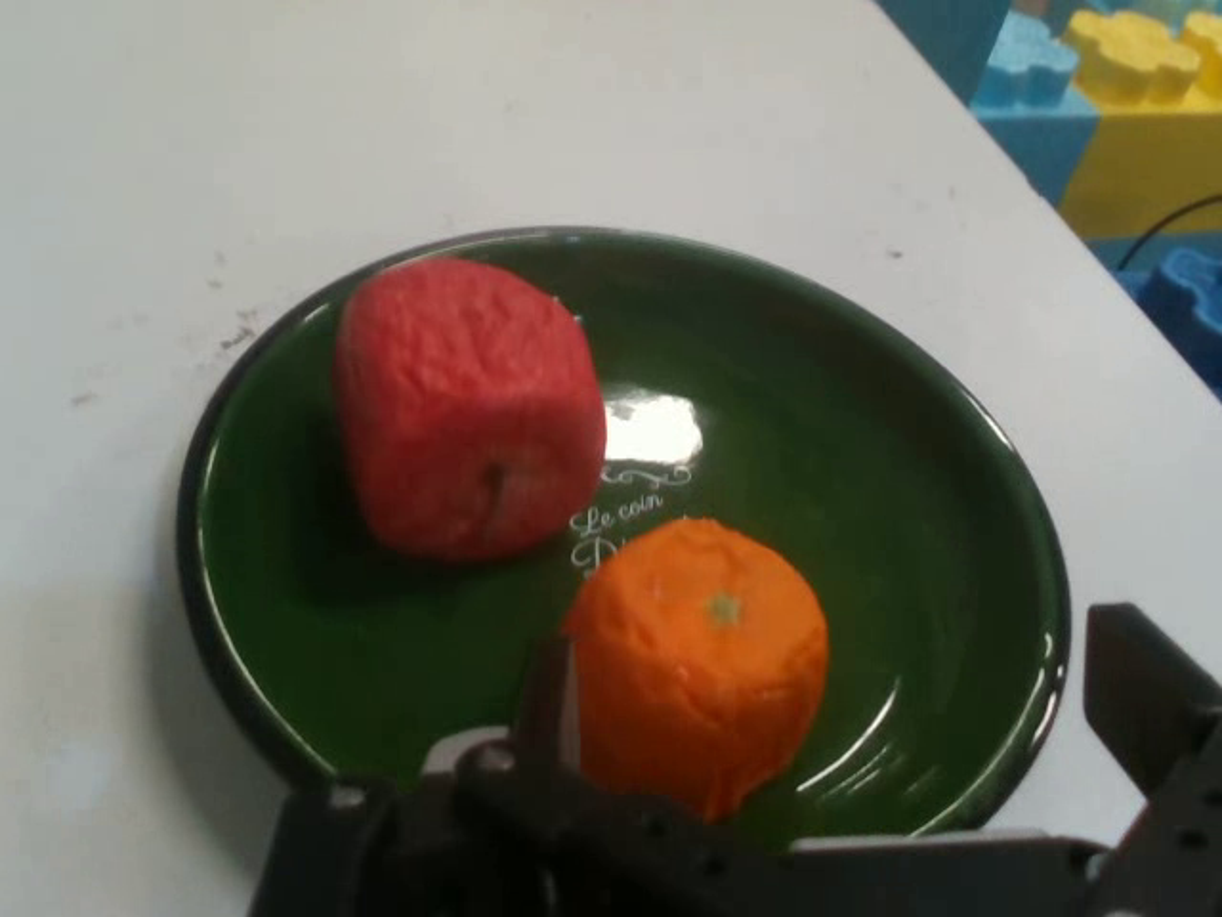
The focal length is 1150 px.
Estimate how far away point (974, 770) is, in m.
0.260
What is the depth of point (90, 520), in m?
0.305
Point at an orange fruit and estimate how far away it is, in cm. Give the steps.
Location: (697, 660)
Opposite edges: (564, 627), (820, 703)
Span in the image = sqrt((820 - 564)^2 + (703 - 627)^2) = 267 px
Actual span ≈ 6.1 cm
Distance = focal length * actual span / span in the image = 1150 * 6.1 / 267 = 26.3 cm
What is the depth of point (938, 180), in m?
0.493
